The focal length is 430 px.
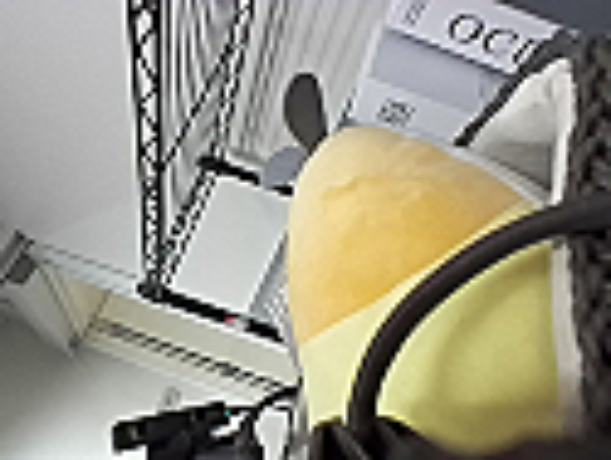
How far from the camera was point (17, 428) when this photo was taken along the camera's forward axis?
2.297 metres

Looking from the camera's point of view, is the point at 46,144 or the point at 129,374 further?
the point at 129,374

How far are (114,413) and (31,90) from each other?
213.8cm

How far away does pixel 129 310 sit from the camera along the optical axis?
2.611m

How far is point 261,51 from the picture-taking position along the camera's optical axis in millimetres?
712

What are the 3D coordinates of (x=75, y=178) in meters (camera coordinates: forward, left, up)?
(1.178, 0.650, 0.145)

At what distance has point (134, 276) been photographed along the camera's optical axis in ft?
5.359

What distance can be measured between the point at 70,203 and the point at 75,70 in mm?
559

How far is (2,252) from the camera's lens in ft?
4.856

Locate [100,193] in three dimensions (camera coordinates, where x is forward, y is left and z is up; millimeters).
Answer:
(1211, 595, 106)

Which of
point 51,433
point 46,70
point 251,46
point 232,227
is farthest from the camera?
point 51,433

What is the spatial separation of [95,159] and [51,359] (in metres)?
1.951

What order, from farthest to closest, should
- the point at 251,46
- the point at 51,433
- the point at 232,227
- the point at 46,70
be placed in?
the point at 51,433
the point at 232,227
the point at 46,70
the point at 251,46

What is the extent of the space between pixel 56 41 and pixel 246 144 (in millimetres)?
416

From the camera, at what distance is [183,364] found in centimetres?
257.4

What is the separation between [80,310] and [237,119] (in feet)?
6.580

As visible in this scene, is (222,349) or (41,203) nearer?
(41,203)

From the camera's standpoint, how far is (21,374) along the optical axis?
2.402 meters

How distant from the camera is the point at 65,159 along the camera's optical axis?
1115mm

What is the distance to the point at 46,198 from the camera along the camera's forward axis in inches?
51.47

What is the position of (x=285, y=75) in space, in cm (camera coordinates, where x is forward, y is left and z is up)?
(73.8, 3.4, 26.6)

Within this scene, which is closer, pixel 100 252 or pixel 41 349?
pixel 100 252

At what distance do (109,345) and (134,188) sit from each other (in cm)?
177.6
